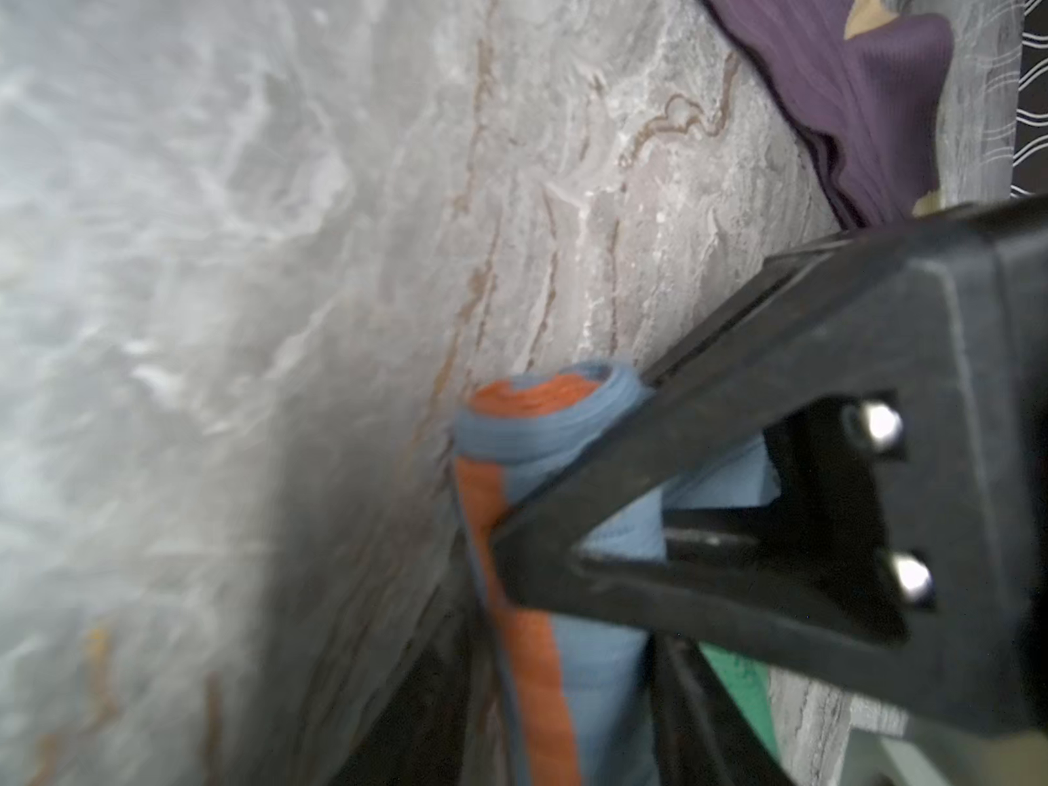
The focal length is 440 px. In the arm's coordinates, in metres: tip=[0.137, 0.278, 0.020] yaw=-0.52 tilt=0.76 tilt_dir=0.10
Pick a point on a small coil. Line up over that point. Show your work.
Small coil: pixel (536, 421)
Going straight down, the gripper lands at: (552, 635)
Gap right in the picture ~ -0.011 m
Gap up in the picture ~ 0.044 m
Picture right, in the arm's axes = (cos(yaw), sin(yaw)) = (cos(-0.52), sin(-0.52)) = (0.868, -0.497)
Picture up, in the arm's axes = (-sin(yaw), cos(yaw)) = (0.497, 0.868)
Move = gap right * picture right + gap up * picture up = -0.011 * (0.868, -0.497) + 0.044 * (0.497, 0.868) = (0.012, 0.044) m
Goal = tip + move = (0.137, 0.278) + (0.012, 0.044) = (0.149, 0.322) m
Length of the move = sqrt(0.012**2 + 0.044**2) = 0.046 m
Lined up already (within 0.02 m)? 0.046 >= 0.02, so no
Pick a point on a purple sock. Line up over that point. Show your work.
Purple sock: pixel (863, 89)
Going straight down, the gripper lands at: (552, 635)
Gap right in the picture ~ 0.172 m
Gap up in the picture ~ 0.163 m
Picture right, in the arm's axes = (cos(yaw), sin(yaw)) = (cos(-0.52), sin(-0.52)) = (0.868, -0.497)
Picture up, in the arm's axes = (-sin(yaw), cos(yaw)) = (0.497, 0.868)
Move = gap right * picture right + gap up * picture up = 0.172 * (0.868, -0.497) + 0.163 * (0.497, 0.868) = (0.230, 0.056) m
Goal = tip + move = (0.137, 0.278) + (0.230, 0.056) = (0.367, 0.334) m
Length of the move = sqrt(0.230**2 + 0.056**2) = 0.237 m
Lined up already (within 0.02 m)? 0.237 >= 0.02, so no
